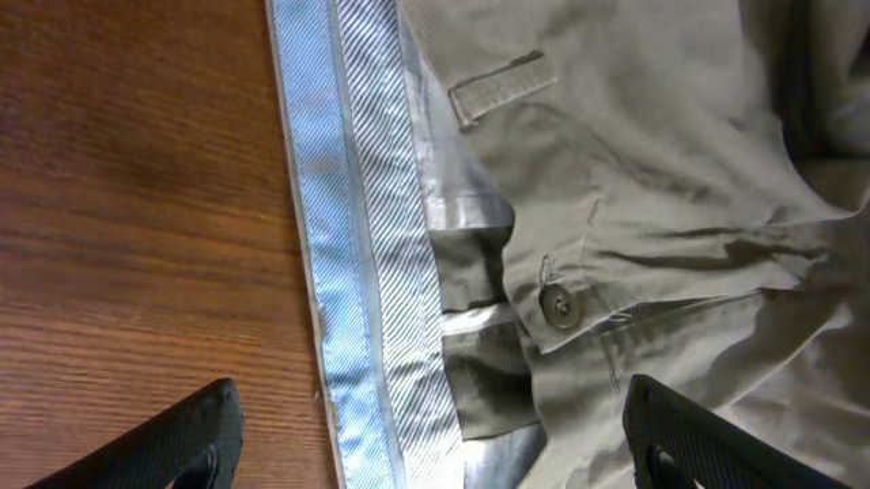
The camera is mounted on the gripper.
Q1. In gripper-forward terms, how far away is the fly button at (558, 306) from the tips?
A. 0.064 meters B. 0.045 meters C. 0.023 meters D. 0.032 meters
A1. A. 0.064 meters

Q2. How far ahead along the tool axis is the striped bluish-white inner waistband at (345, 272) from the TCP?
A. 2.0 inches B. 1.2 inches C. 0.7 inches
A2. A. 2.0 inches

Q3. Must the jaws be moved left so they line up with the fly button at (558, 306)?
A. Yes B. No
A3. B. No

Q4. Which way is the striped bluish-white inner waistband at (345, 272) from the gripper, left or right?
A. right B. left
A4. B. left

